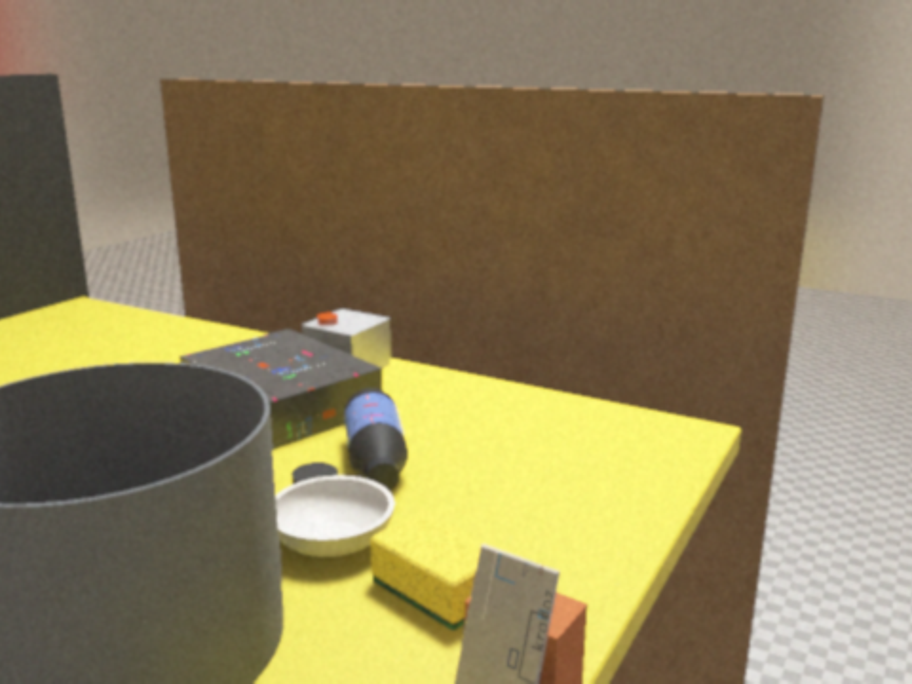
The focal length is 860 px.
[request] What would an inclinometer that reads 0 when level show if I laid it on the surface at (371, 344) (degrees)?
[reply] 90
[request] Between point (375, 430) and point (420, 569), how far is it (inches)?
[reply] 8.2
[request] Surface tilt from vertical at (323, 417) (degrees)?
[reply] 0
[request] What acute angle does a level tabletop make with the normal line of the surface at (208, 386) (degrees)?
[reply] 0
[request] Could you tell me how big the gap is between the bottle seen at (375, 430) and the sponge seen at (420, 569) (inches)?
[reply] 3.3
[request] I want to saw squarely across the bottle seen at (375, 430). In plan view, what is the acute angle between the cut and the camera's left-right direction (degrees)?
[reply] 10
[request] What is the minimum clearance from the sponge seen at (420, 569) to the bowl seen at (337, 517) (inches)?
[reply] 0.7
